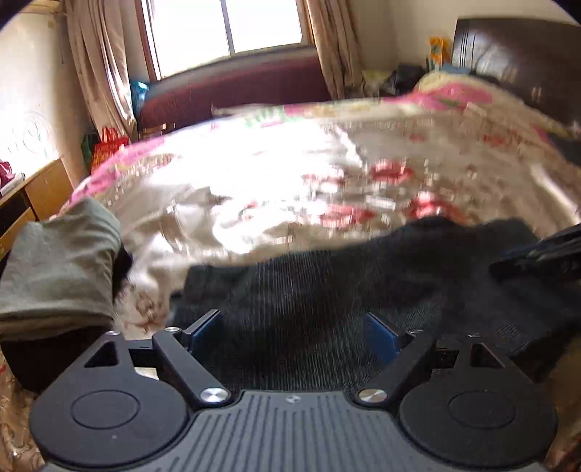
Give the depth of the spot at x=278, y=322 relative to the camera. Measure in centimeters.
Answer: The camera sees the spot at x=278, y=322 at a depth of 17.7 centimeters.
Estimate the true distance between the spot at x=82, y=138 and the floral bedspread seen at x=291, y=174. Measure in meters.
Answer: A straight line from the spot at x=82, y=138 to the floral bedspread seen at x=291, y=174 would be 2.412 meters long.
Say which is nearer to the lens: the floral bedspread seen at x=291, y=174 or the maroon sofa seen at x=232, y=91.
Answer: Between the floral bedspread seen at x=291, y=174 and the maroon sofa seen at x=232, y=91, the one closer to the camera is the floral bedspread.
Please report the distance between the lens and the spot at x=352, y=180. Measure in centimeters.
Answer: The z-distance from the camera to the spot at x=352, y=180 is 42.7 centimeters.
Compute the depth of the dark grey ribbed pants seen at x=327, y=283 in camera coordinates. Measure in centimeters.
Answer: From the lens, the dark grey ribbed pants seen at x=327, y=283 is about 19.5 centimeters away.
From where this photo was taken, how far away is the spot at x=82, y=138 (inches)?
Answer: The distance from the camera to the spot at x=82, y=138 is 67.4 inches.
